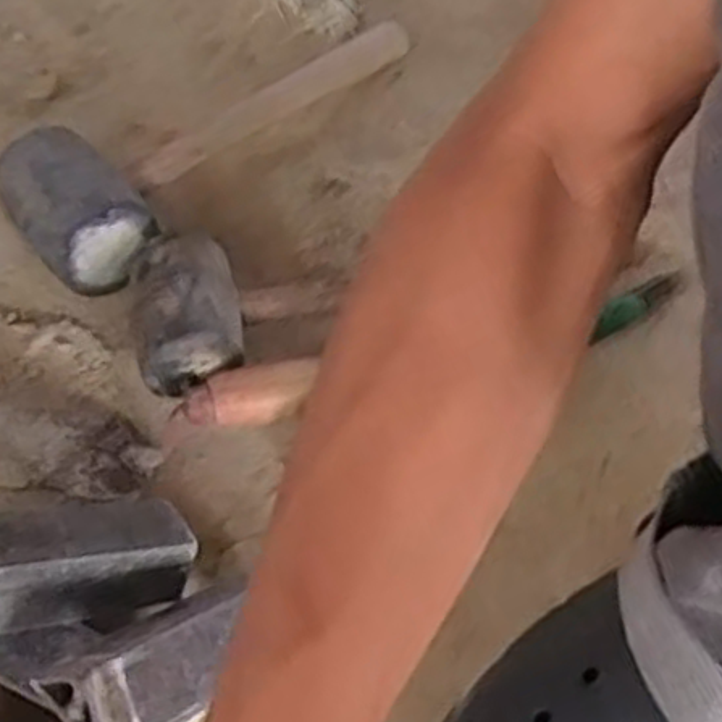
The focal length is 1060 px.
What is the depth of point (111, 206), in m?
0.640
